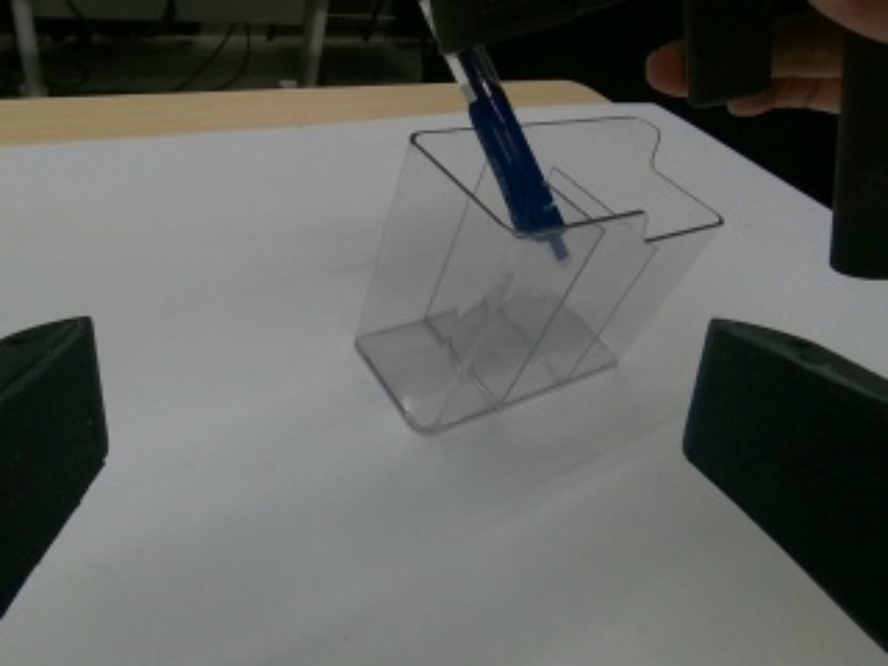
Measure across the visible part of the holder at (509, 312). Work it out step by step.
Real span ≈ 14.4 cm
Edge pixels: (365, 307), (679, 186)
Span in pixels = √((679 − 365)² + (307 − 186)²) = 337 px
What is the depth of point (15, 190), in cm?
30.6
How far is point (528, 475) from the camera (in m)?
0.24
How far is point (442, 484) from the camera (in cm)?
23.2
